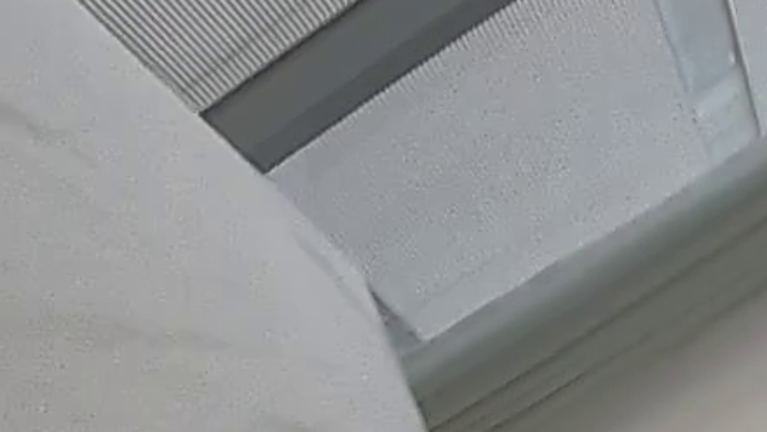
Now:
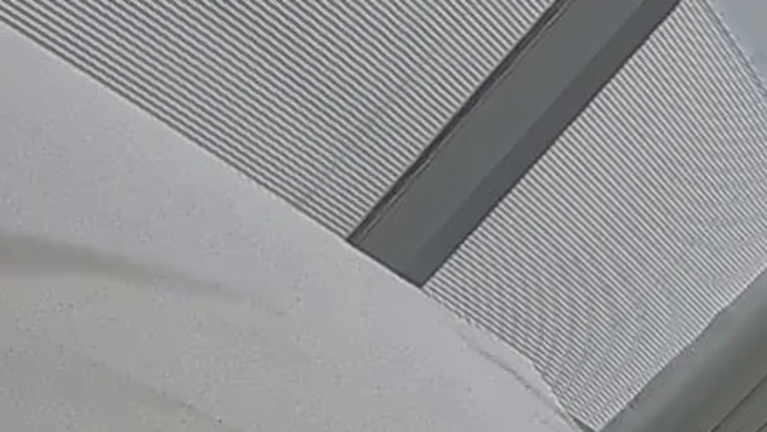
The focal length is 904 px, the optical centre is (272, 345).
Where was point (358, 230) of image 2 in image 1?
[213, 104]
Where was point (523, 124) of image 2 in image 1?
[400, 35]
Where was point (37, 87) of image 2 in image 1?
out of view
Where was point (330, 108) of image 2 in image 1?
out of view
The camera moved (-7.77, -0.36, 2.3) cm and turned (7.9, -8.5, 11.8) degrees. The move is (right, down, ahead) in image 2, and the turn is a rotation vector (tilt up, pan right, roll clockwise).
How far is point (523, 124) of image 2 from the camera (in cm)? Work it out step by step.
In image 1: (400, 35)
Lens distortion: too large to triangulate
Estimated depth ≈ 143.5 cm
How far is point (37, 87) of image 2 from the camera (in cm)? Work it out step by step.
In image 1: out of view, so can't triangulate
Estimated depth ≈ 91.2 cm
